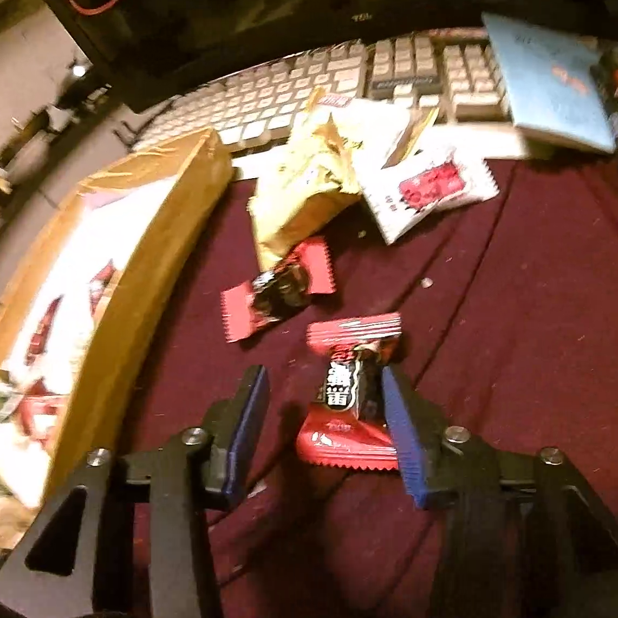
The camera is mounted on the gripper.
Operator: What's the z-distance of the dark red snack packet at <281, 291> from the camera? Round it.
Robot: 16 centimetres
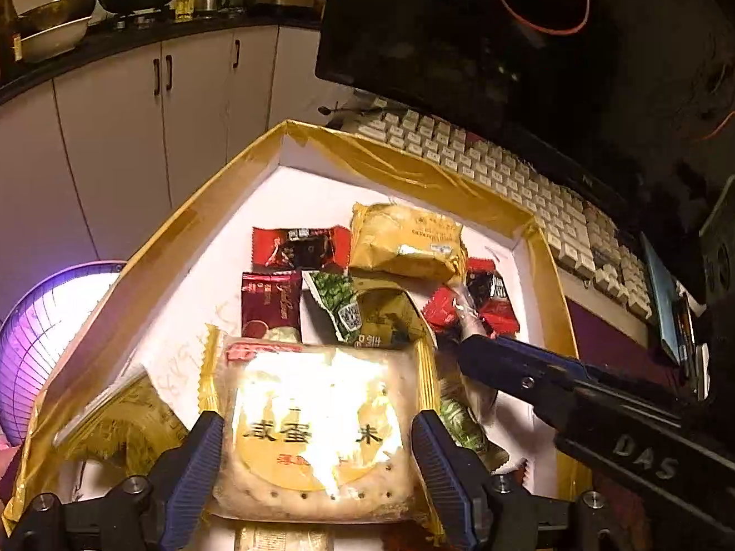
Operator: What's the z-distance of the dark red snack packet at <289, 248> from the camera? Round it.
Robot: 20 centimetres
